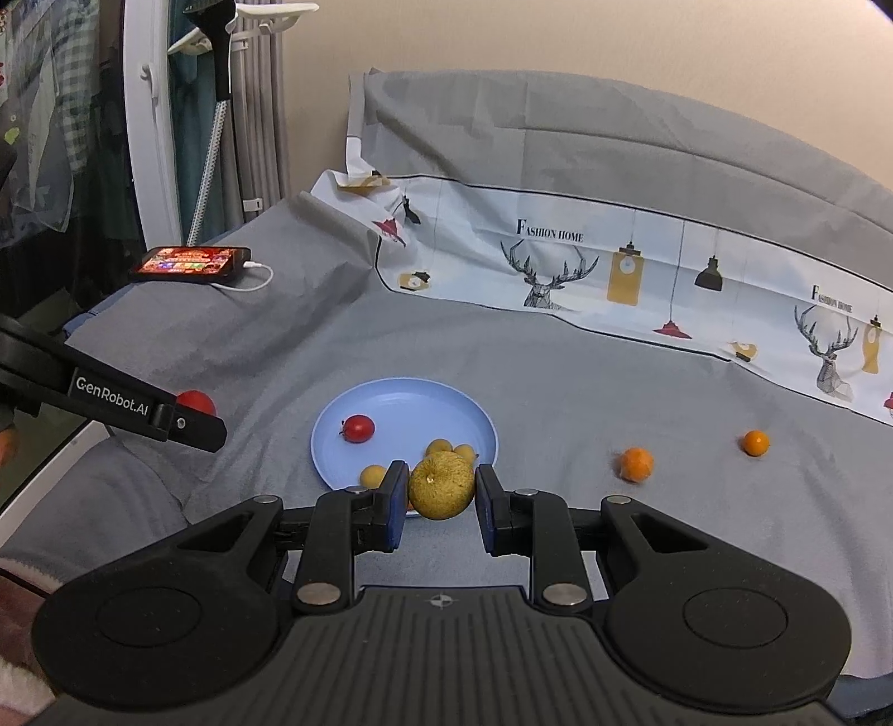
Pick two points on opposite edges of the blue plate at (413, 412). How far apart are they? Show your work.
Real size ≈ 19.6 cm
Opposite edges: (310, 442), (485, 413)
Size in the image = sqrt((485 - 310)^2 + (442 - 413)^2) = 177 px
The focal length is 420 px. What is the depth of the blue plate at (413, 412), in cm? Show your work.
Distance from the camera = focal length * real size / size in the image = 420 * 19.6 / 177 = 46.5 cm
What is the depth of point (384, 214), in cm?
72.1
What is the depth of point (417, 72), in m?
0.697
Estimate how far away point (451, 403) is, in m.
0.495
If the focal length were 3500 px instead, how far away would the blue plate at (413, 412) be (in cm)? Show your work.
Distance from the camera = focal length * real size / size in the image = 3500 * 19.6 / 177 = 387.6 cm
